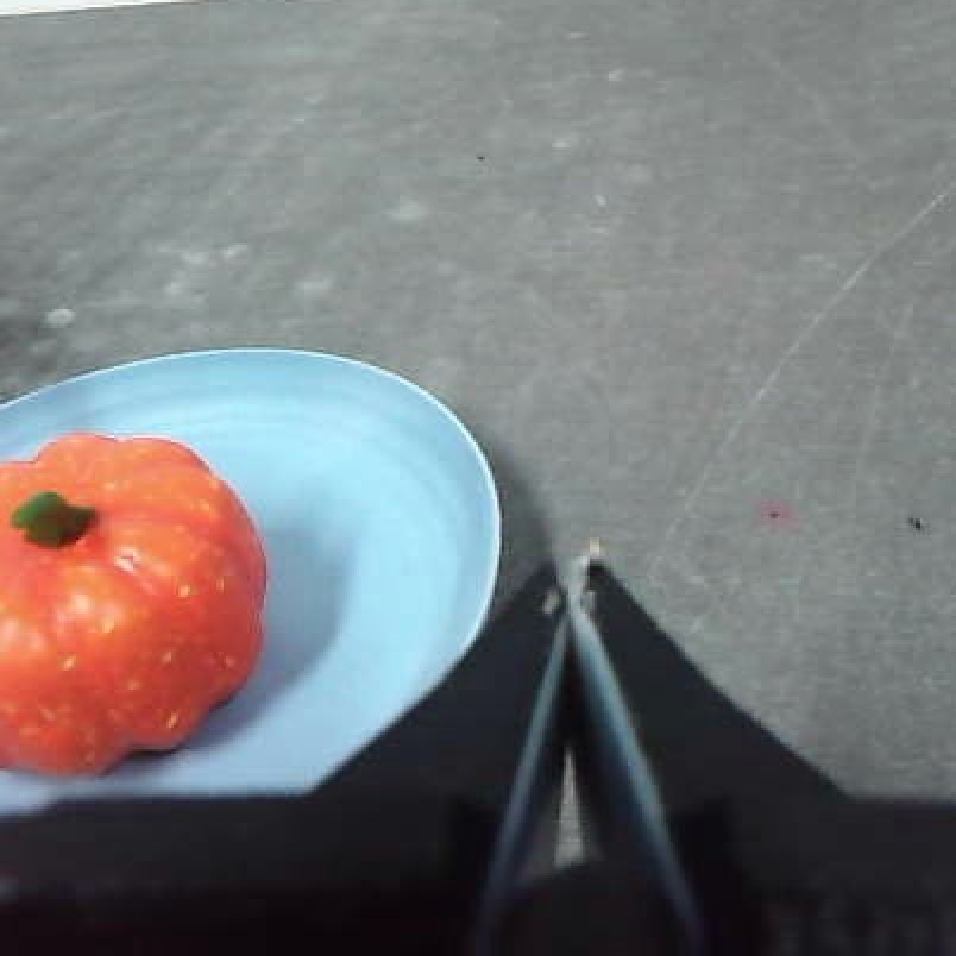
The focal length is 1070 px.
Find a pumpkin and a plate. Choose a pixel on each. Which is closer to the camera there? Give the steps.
Pumpkin: pixel (67, 612), depth ≈ 22.4 cm
Plate: pixel (365, 486), depth ≈ 31.8 cm
Comparison: 22.4 < 31.8
Closer to the camera: pumpkin
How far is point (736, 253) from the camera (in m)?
0.408
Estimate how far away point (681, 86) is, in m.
0.545
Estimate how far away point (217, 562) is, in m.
0.240
